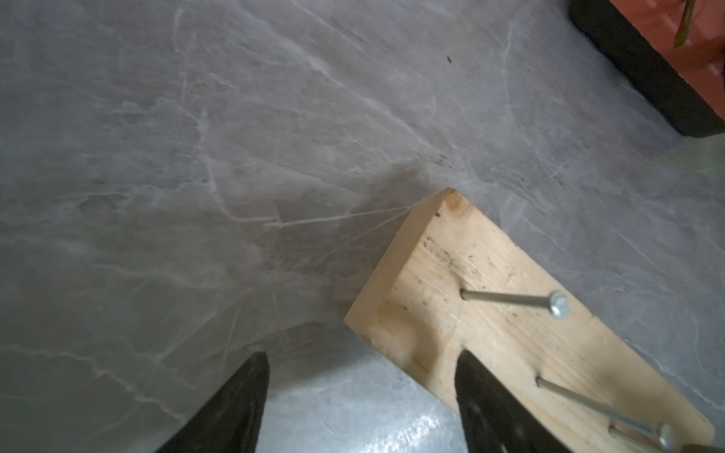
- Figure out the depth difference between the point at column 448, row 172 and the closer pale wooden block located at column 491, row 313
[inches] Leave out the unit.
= 2.2
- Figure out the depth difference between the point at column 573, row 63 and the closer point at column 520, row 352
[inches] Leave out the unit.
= 4.5
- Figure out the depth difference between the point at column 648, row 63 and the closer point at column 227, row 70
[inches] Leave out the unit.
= 3.4
